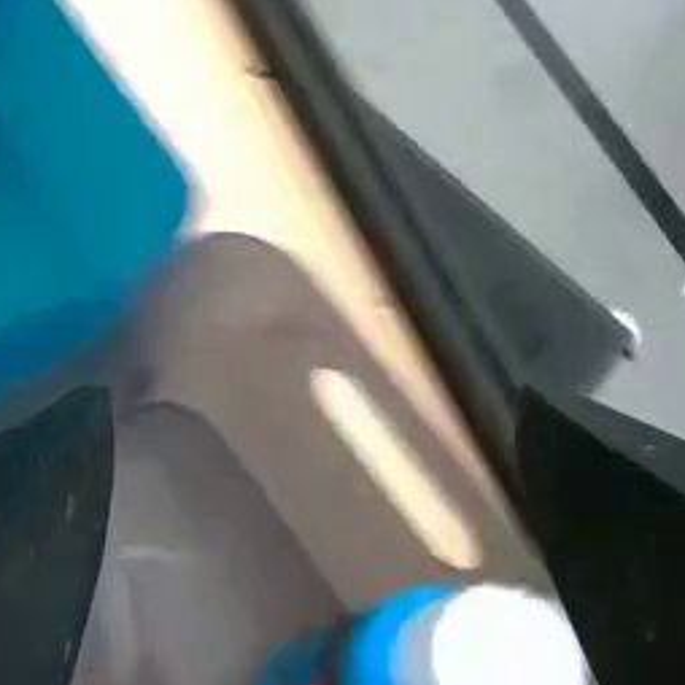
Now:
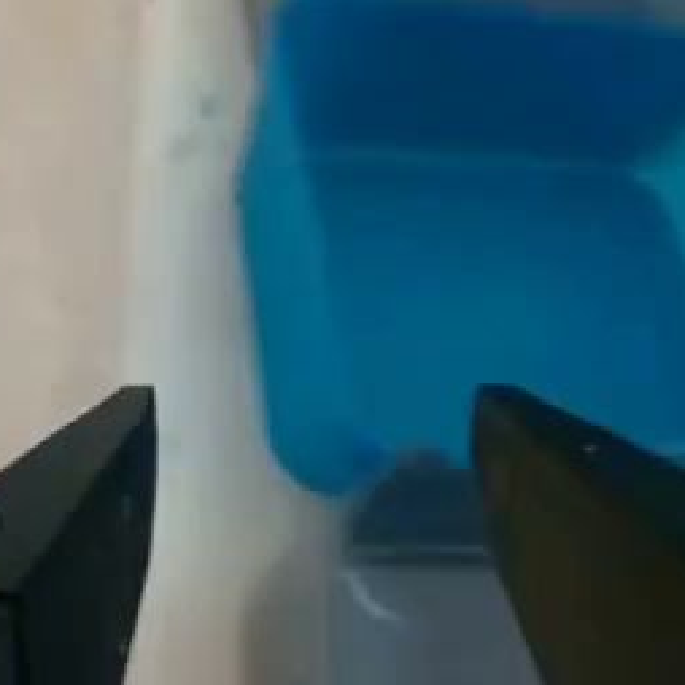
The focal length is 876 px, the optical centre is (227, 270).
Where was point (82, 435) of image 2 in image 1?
on the gripper
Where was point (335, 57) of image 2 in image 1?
out of view
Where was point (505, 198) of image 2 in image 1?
out of view
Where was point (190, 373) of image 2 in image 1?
out of view
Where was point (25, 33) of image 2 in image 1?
out of view
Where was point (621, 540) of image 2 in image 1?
on the gripper
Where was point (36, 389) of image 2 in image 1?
out of view
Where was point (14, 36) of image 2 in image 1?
out of view
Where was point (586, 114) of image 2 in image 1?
out of view
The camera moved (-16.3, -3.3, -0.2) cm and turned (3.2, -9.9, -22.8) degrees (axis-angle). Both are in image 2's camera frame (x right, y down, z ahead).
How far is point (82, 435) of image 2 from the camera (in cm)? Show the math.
Same point in image 1: it moves with the camera, so can't triangulate
Depth ≈ 8.8 cm
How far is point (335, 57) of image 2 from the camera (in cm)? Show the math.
Same point in image 1: out of view, so can't triangulate
Depth ≈ 25.6 cm
